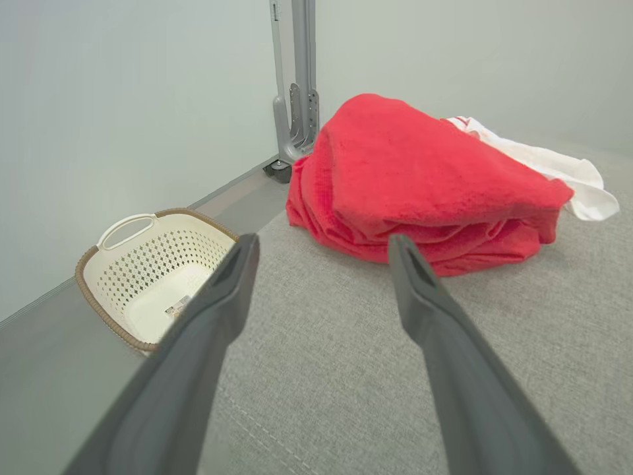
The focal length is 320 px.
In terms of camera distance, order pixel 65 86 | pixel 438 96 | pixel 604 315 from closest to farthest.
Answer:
pixel 604 315
pixel 65 86
pixel 438 96

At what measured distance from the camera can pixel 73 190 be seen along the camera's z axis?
527 millimetres

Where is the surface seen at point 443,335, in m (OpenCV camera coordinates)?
(0.029, 0.023, 0.076)

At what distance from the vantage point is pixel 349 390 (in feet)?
0.62

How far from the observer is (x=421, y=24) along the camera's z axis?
2.088ft

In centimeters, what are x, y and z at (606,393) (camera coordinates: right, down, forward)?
(16.1, 8.7, 17.5)

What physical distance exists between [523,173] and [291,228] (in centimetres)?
17.8

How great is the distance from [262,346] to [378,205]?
0.382ft

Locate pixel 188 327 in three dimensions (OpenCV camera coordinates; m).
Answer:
(-0.029, 0.021, 0.074)

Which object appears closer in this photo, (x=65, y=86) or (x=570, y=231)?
(x=570, y=231)

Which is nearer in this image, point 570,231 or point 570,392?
point 570,392

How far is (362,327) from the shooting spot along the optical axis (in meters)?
0.22

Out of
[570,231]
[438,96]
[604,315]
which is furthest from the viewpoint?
[438,96]

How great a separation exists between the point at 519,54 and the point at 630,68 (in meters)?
0.18

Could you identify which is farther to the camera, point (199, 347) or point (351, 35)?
point (351, 35)

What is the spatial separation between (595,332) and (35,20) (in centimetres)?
68.1

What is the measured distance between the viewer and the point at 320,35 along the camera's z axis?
2.471 ft

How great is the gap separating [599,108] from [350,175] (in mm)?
635

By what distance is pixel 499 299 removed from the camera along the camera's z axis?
22.4 cm

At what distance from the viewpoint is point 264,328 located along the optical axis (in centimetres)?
21.8

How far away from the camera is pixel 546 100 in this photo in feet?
2.00

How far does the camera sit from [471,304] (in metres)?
0.22

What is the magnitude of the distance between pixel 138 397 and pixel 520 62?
77.2 centimetres
